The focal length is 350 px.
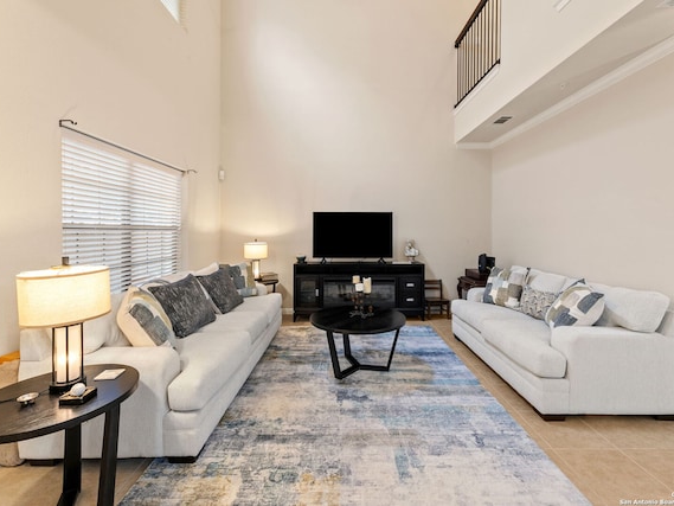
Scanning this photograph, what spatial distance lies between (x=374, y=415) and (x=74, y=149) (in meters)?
2.93

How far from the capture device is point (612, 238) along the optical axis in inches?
120

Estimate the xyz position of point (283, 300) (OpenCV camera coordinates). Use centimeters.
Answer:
(-86, 77, 571)

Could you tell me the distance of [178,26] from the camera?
417 cm

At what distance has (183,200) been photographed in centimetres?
452

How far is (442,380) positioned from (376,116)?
163 inches

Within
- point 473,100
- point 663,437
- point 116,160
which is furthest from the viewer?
point 473,100

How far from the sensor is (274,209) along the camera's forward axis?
5.63 metres

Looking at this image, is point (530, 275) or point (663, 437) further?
point (530, 275)

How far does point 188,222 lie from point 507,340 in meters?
3.87

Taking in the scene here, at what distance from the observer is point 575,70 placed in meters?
2.91

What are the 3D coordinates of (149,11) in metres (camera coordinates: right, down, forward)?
(-1.85, -2.38, 3.51)

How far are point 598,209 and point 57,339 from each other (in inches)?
162

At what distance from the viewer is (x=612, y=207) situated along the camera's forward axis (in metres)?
3.06

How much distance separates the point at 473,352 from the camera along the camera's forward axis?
3.80 meters

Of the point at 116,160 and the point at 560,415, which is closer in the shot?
the point at 560,415

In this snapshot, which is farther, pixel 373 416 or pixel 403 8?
pixel 403 8

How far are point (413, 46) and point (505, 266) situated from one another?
12.0ft

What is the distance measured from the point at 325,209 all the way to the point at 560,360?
3.91m

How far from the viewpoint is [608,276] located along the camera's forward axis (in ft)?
10.2

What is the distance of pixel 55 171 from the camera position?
7.93 ft

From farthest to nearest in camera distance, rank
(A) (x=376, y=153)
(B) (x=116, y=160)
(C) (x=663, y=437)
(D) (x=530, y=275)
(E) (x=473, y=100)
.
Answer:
(A) (x=376, y=153), (E) (x=473, y=100), (D) (x=530, y=275), (B) (x=116, y=160), (C) (x=663, y=437)

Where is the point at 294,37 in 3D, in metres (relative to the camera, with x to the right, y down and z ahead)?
(-0.66, -3.37, 5.52)
